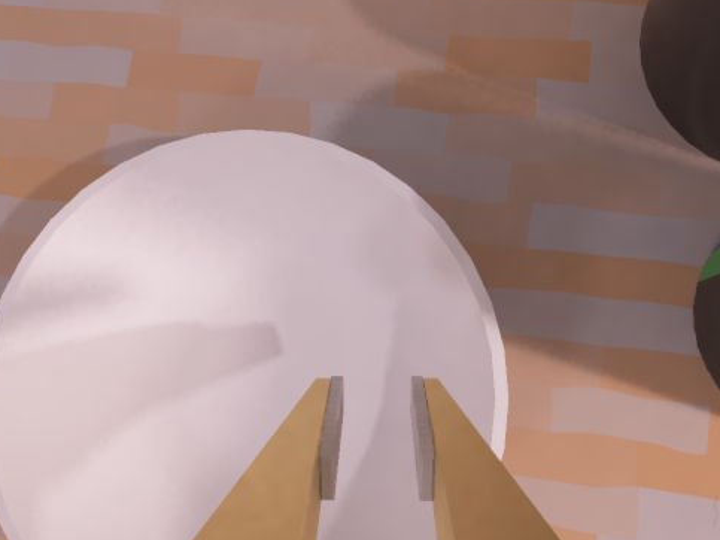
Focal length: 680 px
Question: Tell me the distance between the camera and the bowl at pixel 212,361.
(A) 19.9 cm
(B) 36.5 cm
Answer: A

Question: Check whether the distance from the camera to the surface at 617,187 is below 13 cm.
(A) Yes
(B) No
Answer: B

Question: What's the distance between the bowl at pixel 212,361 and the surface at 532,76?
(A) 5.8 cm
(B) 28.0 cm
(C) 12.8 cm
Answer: C

